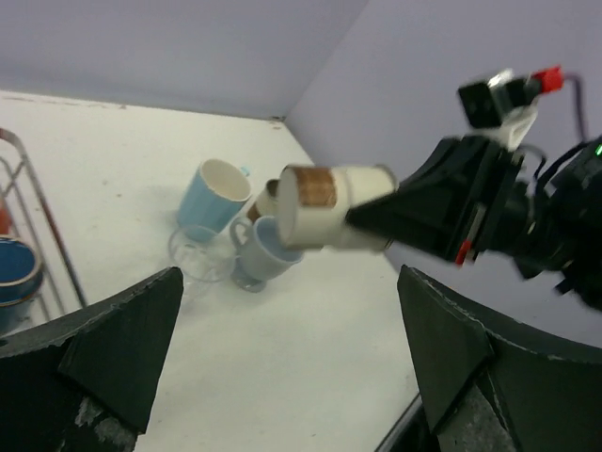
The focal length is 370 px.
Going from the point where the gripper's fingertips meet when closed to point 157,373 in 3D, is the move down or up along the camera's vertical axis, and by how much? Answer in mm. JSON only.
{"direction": "down", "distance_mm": 24}

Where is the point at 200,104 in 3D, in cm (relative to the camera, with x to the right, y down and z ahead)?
(-23.7, -27.8, 81.4)

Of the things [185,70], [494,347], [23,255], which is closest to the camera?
[494,347]

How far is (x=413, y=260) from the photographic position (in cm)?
89.0

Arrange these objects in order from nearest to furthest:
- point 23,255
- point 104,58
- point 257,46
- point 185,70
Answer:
point 23,255, point 104,58, point 185,70, point 257,46

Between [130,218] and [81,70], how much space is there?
0.938 ft

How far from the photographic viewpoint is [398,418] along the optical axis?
22.83 inches

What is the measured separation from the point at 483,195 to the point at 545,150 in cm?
56.2

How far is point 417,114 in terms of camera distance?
84.0 centimetres

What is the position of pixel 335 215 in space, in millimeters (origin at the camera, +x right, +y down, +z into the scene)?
(21, -10, 271)

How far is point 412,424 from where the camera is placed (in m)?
0.58

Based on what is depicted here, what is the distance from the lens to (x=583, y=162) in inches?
11.00

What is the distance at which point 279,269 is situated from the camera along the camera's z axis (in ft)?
1.71

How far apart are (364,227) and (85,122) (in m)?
0.52

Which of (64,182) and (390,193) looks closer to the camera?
(390,193)

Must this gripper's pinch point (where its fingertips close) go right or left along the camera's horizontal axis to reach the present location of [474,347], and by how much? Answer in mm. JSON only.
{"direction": "right", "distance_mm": 45}

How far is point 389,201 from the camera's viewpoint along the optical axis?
26.8cm

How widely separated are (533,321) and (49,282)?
0.84 meters

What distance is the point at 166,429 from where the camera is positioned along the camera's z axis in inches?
14.84

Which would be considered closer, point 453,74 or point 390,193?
point 390,193

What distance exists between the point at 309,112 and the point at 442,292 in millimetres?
976

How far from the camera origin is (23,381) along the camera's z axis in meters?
0.07

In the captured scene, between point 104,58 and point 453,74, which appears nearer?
point 104,58

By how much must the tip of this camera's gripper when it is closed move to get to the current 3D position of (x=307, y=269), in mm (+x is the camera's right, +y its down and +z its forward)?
(8, 50, 525)

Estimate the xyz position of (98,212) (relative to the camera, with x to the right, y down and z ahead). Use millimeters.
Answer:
(-280, -22, 488)

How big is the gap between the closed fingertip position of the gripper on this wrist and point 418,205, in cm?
15.9

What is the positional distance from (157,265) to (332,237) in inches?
12.22
